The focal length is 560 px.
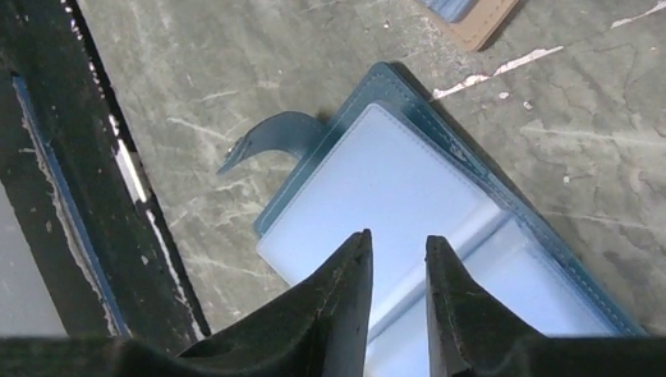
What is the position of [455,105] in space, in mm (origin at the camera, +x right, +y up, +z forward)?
(45, 30, 198)

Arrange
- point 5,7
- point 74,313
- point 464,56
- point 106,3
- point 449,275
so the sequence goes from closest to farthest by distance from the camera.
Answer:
point 449,275, point 464,56, point 106,3, point 5,7, point 74,313

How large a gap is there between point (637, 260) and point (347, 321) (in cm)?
12.4

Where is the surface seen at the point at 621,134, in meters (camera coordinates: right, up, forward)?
(0.094, 0.017, 0.168)

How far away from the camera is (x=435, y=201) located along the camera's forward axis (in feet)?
0.650

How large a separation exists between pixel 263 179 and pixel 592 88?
0.488 feet

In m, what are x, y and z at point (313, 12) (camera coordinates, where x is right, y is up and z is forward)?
(-0.007, 0.070, 0.223)

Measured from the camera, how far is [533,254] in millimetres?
184

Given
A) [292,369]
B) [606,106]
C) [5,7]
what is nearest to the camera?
[292,369]

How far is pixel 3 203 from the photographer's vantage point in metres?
0.383

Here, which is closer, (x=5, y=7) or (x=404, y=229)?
(x=404, y=229)

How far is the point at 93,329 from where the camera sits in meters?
0.361

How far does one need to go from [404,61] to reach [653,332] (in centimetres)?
13.1

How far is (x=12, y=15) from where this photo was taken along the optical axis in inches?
13.09

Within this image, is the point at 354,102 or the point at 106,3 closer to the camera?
the point at 354,102

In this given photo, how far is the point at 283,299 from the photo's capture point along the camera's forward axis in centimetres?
9.9

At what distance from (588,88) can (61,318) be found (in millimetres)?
346

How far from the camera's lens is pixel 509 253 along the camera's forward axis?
0.189 meters

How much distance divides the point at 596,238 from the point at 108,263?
0.273m

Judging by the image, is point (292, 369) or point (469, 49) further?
point (469, 49)

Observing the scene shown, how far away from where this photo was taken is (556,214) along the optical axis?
0.187 m

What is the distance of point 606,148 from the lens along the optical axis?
17.2 cm

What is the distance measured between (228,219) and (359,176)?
0.096 meters
